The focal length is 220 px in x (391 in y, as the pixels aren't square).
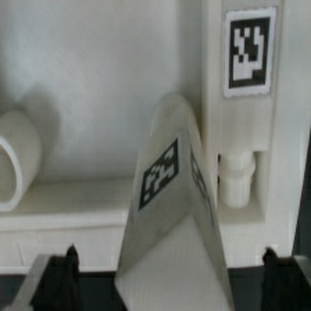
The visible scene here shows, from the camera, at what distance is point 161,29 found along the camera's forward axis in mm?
137

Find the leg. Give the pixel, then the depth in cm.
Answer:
[174,194], 8.0 cm

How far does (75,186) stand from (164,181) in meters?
0.089

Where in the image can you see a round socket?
(17, 153)

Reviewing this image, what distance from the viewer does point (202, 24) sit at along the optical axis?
0.131 meters

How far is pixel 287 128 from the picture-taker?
12.3 centimetres

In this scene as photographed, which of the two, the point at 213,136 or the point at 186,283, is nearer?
the point at 186,283

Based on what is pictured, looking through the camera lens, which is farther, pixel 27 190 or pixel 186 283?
pixel 27 190

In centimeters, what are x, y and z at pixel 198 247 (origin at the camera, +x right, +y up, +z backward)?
(1.3, -1.7, -7.0)

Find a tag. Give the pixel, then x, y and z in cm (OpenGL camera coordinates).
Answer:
[250,53], at (4.9, 2.9, -11.5)

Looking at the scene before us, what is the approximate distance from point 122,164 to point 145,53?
0.047 m

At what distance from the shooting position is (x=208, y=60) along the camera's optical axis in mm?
116

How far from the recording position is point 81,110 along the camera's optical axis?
15.1 cm

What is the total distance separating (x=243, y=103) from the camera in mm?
122

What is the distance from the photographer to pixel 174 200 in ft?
0.258

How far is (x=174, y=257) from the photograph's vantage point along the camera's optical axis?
0.235 ft

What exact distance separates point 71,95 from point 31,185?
0.164 ft

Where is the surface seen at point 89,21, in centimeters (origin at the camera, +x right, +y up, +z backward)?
(-4.3, 4.6, -13.8)

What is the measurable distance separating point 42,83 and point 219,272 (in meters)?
0.132

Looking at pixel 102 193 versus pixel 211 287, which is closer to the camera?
pixel 211 287
